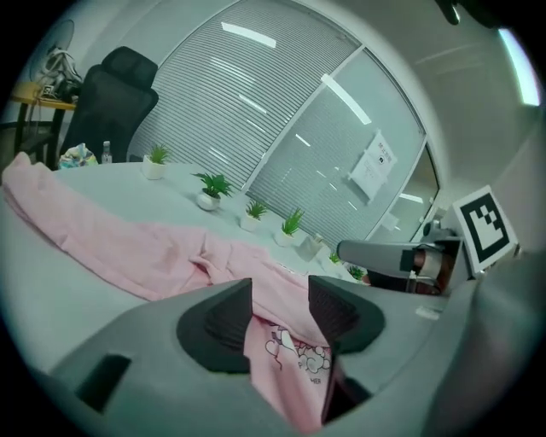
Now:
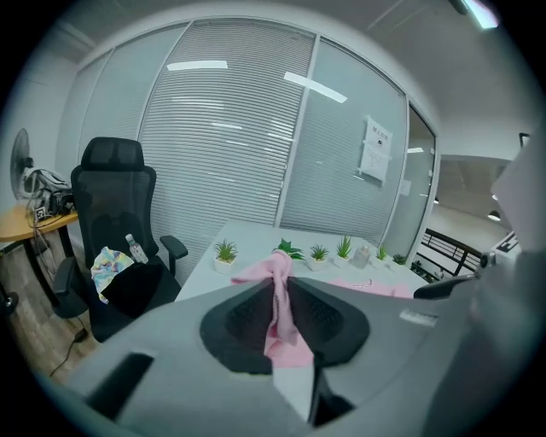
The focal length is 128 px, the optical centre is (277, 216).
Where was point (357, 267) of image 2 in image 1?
[301, 256]
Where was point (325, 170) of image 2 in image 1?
[313, 161]
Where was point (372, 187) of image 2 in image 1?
[356, 199]
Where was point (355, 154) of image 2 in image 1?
[349, 160]
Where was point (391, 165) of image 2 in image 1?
[384, 188]
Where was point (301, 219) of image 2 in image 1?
[270, 200]
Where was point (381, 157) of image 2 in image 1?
[377, 175]
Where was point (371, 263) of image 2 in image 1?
[321, 262]
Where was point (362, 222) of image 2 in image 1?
[333, 232]
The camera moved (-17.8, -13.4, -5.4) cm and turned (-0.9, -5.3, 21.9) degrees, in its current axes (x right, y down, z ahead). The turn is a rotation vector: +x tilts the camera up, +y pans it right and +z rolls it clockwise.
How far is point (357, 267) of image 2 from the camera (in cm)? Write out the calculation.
In image 1: (301, 256)
Lens distortion: too large to triangulate
Estimated depth ≈ 48.6 cm
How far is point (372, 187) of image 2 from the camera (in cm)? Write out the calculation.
In image 1: (356, 199)
Lens distortion: too large to triangulate
Estimated depth ≈ 91.8 cm
